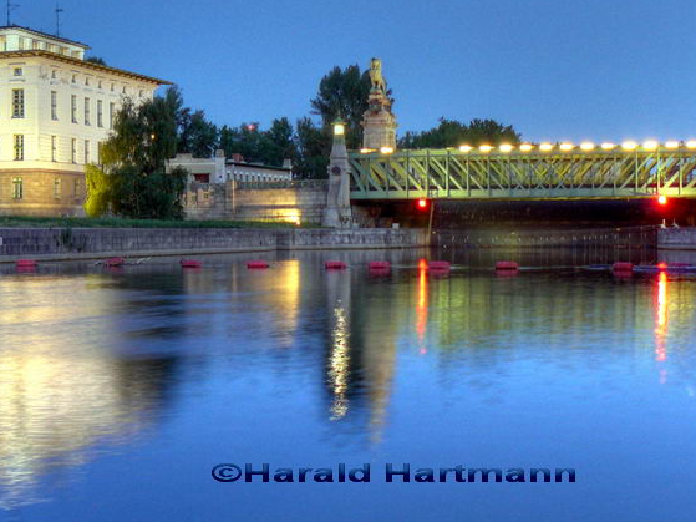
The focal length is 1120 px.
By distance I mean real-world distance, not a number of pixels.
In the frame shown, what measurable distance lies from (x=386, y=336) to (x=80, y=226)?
48.3m

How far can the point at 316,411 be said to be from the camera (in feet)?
42.7

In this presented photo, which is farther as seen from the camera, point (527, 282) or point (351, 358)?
point (527, 282)

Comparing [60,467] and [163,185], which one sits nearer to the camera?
[60,467]

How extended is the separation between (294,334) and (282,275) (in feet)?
82.6

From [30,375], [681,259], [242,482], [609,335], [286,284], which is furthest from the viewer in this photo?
[681,259]

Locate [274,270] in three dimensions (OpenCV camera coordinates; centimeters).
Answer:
(-342, 46, 5199)

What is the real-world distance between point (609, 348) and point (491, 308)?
9.10 m

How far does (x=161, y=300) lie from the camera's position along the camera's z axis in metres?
31.0

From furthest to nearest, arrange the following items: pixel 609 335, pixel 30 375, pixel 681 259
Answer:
pixel 681 259
pixel 609 335
pixel 30 375

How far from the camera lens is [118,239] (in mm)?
65366

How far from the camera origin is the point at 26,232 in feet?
190

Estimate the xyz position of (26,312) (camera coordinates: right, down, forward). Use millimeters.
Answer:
(-7694, 1223, 26702)

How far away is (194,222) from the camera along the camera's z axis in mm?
78904

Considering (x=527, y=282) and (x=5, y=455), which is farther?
(x=527, y=282)

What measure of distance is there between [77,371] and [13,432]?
15.7 ft

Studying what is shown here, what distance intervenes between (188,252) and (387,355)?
56.1 m

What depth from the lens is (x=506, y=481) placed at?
32.0 ft

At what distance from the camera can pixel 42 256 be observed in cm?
5864

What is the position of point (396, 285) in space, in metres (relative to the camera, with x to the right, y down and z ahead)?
(1.70, 0.87, 39.31)

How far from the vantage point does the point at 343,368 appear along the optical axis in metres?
16.9

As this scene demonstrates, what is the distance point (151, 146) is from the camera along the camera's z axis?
7879 centimetres

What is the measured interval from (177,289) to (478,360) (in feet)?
65.3
